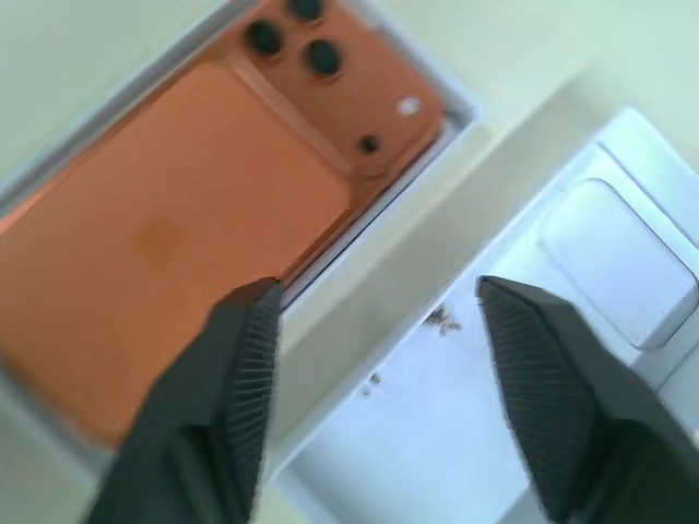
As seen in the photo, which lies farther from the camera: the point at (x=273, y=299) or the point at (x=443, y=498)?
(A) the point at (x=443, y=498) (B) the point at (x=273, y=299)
A
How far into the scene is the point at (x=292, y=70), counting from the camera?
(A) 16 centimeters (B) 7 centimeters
A
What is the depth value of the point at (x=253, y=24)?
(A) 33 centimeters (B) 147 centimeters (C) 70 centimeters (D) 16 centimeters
D
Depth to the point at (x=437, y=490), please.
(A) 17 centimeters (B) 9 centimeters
A
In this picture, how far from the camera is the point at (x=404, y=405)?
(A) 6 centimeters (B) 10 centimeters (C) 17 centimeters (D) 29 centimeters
C
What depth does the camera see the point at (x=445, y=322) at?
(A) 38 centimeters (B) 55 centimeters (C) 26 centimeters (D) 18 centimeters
D
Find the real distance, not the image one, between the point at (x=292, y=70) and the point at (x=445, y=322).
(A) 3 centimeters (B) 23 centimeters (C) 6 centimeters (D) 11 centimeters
D
